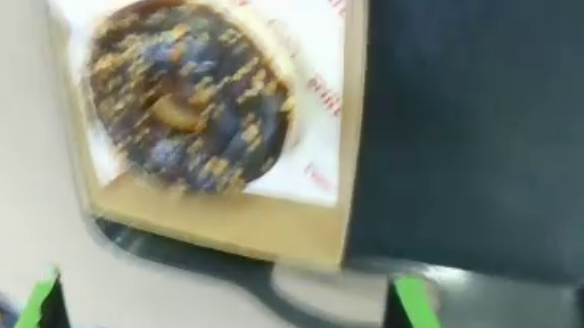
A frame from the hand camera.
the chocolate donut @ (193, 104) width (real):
8.8 cm
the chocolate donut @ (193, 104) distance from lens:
22.9 cm
